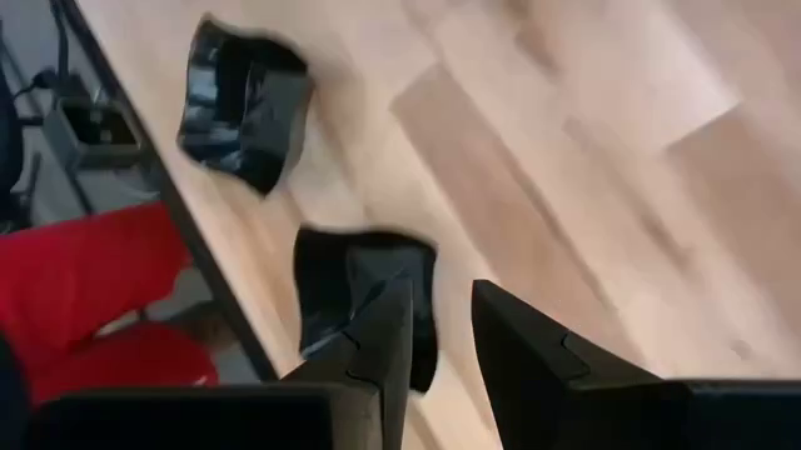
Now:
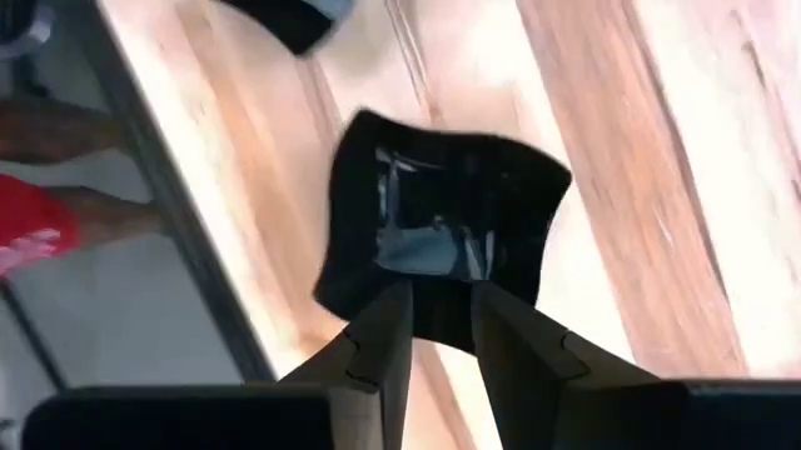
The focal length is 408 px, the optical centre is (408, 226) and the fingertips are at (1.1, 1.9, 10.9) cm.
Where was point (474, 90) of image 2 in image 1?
[391, 191]
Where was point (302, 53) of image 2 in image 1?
[269, 192]
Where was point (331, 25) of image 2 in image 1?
[282, 166]
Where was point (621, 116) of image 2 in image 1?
[494, 191]
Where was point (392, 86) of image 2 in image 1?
[338, 198]
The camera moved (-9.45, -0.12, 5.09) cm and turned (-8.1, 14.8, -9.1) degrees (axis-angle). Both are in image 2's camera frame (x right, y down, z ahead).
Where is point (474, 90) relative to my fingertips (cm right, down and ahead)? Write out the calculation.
In image 1: (391, 191)
Lens distortion: small
With the camera's turn undone = (391, 191) rotated by (8.1, -14.8, 9.1) degrees = (291, 118)
Shift in x = 291 - 474 = -183 px
Pixels from centre = 291 - 408 = -117 px
Depth = (focal length * move right - pixels from centre * move ahead) / shift = (408 * (-9.45) - (-117) * 5.09) / (-183) = (-3855.6 - (-595.53)) / (-183) = -3260.07 / (-183) = 17.8 cm
Right of the camera = (x - centre x) * depth / focal length = (474 - 408) * 17.8 / 408 = 2.9 cm
Down from the camera = (y - centre y) * depth / focal length = (90 - 226) * 17.8 / 408 = -5.9 cm
From the fingertips = (right, down, depth) - fingertips = (2.9, -5.9, 17.8) - (1.1, 1.9, 10.9) = (1.8, -7.8, 6.9) cm
If I closed now, would that point be between the fingertips? no
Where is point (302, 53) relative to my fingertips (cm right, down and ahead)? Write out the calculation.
In image 1: (269, 192)
Lens distortion: small
With the camera's turn undone = (269, 192) rotated by (8.1, -14.8, 9.1) degrees = (145, 89)
Shift in x = 145 - 302 = -157 px
Pixels from centre = 145 - 408 = -263 px
Depth = (focal length * move right - pixels from centre * move ahead) / shift = (408 * (-9.45) - (-263) * 5.09) / (-157) = (-3855.6 - (-1338.67)) / (-157) = -2516.93 / (-157) = 16.0 cm
Right of the camera = (x - centre x) * depth / focal length = (302 - 408) * 16.0 / 408 = -4.2 cm
Down from the camera = (y - centre y) * depth / focal length = (53 - 226) * 16.0 / 408 = -6.8 cm
From the fingertips = (right, down, depth) - fingertips = (-4.2, -6.8, 16.0) - (1.1, 1.9, 10.9) = (-5.3, -8.7, 5.1) cm
If I closed now, would that point be between the fingertips? no
